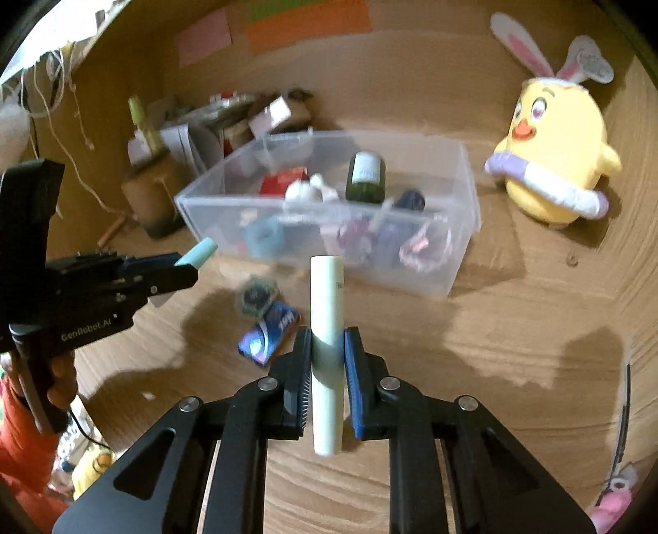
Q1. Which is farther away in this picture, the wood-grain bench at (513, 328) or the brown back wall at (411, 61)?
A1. brown back wall

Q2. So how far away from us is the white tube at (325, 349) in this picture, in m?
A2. 0.108

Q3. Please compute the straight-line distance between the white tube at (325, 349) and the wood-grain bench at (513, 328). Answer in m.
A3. 0.148

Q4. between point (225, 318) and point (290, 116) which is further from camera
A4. point (290, 116)

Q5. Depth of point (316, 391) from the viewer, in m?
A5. 0.112

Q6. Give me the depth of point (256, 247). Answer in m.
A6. 0.226

